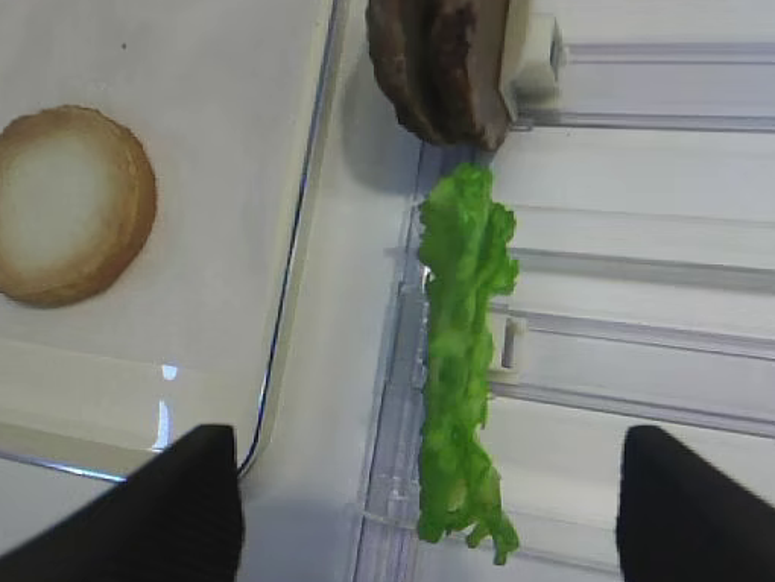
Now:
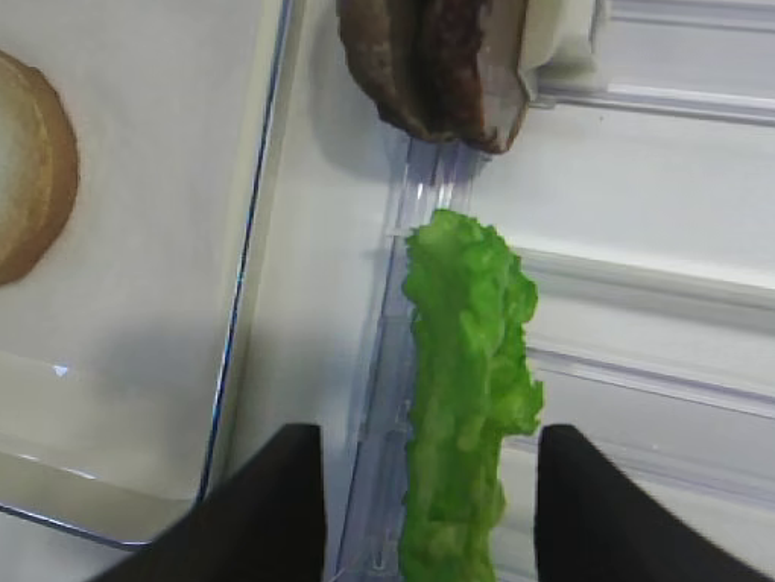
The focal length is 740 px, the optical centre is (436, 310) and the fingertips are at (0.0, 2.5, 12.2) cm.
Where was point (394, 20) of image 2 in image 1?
[407, 40]
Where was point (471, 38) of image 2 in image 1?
[461, 47]
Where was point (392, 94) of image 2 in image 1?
[406, 95]
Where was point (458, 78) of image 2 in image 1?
[453, 76]
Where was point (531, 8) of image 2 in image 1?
[505, 41]
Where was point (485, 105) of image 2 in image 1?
[474, 102]
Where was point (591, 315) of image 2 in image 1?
[570, 284]
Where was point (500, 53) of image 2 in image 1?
[485, 74]
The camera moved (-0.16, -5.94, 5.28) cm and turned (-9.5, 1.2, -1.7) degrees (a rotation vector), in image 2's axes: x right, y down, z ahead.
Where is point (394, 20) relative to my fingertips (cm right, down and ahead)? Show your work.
Same point in image 1: (407, 40)
Lens distortion: small
Without the rotation = (407, 40) rotated by (9.5, -1.2, 1.7) degrees = (399, -111)
Shift in y = -111 - 20 = -131 px
Pixels from centre = -111 - 310 = -421 px
Depth = (focal length × move down - pixels from centre × move ahead) / shift = (740 × (-5.94) - (-421) × 5.28) / (-131) = (-4395.6 - (-2222.88)) / (-131) = -2172.72 / (-131) = 16.6 cm
Right of the camera = (x - centre x) × depth / focal length = (394 - 436) × 16.6 / 740 = -0.9 cm
Down from the camera = (y - centre y) × depth / focal length = (20 - 310) × 16.6 / 740 = -6.5 cm
Offset = (right, down, depth) - fingertips = (-0.9, -6.5, 16.6) - (0.0, 2.5, 12.2) = (-0.9, -9.0, 4.4) cm
If I closed now, would that point be between the fingertips? no
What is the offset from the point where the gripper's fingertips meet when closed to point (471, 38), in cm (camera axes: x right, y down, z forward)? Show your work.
Same point in image 1: (461, 47)
Lens distortion: small
Without the rotation = (461, 47) rotated by (9.5, -1.2, 1.7) degrees = (457, -100)
Shift in y = -100 - 38 = -138 px
Pixels from centre = -100 - 310 = -410 px
Depth = (focal length × move down - pixels from centre × move ahead) / shift = (740 × (-5.94) - (-410) × 5.28) / (-138) = (-4395.6 - (-2164.8)) / (-138) = -2230.8 / (-138) = 16.2 cm
Right of the camera = (x - centre x) × depth / focal length = (471 - 436) × 16.2 / 740 = 0.8 cm
Down from the camera = (y - centre y) × depth / focal length = (38 - 310) × 16.2 / 740 = -6.0 cm
Offset = (right, down, depth) - fingertips = (0.8, -6.0, 16.2) - (0.0, 2.5, 12.2) = (0.8, -8.5, 4.0) cm
If I closed now, would that point be between the fingertips? no
